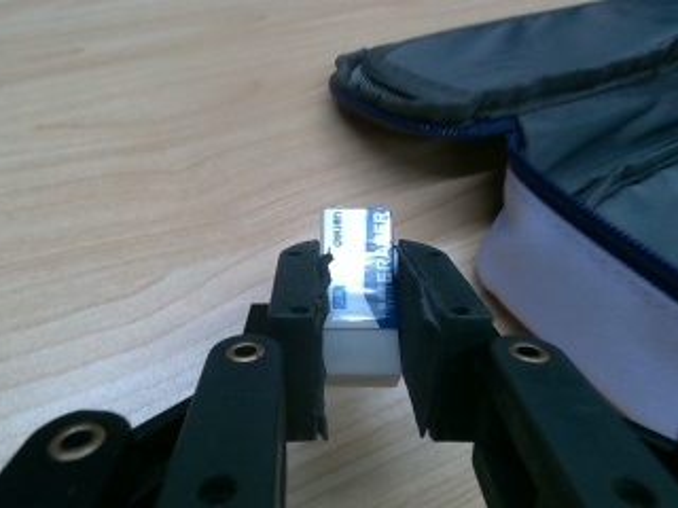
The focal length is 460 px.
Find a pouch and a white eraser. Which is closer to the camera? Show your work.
Pouch: at (615, 85), depth: about 16.1 cm
White eraser: at (361, 356), depth: about 9.1 cm
Compare the depths: 9.1 < 16.1
Answer: white eraser
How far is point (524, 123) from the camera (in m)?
0.150
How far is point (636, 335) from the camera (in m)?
0.104
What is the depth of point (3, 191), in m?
0.169
